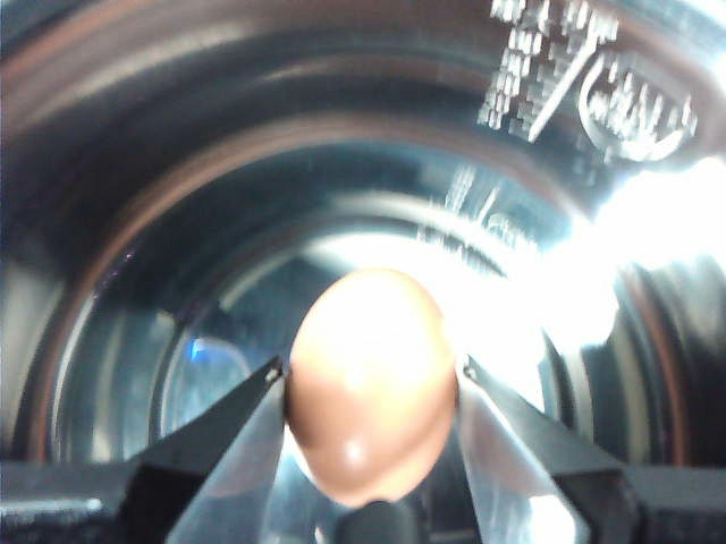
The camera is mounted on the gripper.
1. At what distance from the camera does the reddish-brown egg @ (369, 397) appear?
4.2 in
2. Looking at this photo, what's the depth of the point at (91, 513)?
2.1 in
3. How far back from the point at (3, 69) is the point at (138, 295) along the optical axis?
2.6 in
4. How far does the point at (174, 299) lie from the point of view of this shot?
7.0 in
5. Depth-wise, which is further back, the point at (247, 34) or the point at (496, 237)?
the point at (496, 237)
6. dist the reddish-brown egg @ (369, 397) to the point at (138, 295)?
4.0 in
